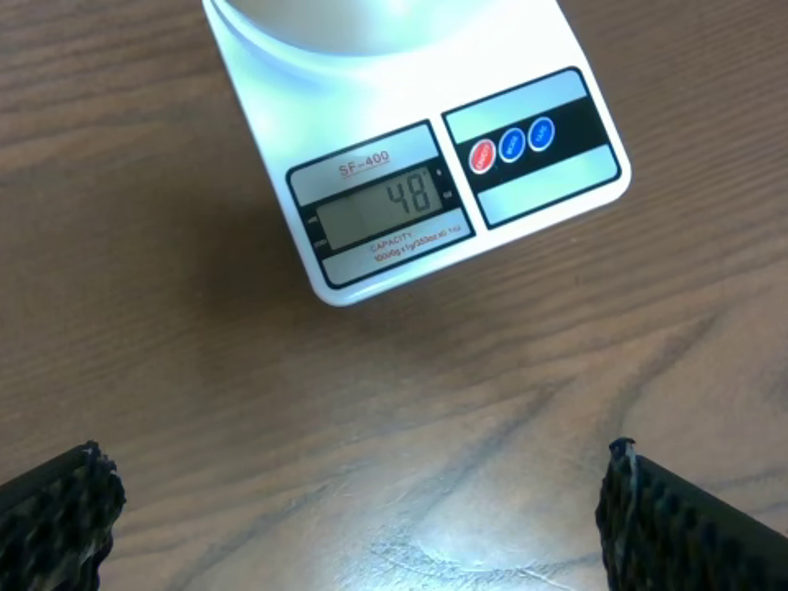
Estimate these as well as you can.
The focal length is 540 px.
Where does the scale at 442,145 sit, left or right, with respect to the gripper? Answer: That's right.
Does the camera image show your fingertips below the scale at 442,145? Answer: Yes.
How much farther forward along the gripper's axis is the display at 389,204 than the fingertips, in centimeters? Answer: About 15cm along the axis.
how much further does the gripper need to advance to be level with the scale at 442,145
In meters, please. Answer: 0.17m or so.
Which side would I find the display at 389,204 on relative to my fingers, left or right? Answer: I'd say right.
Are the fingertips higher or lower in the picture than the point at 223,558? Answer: The fingertips are higher in the picture.
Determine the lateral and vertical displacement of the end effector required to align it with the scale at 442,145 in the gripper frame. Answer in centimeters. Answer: It's 4cm to the right and 3cm up in the gripper's frame.
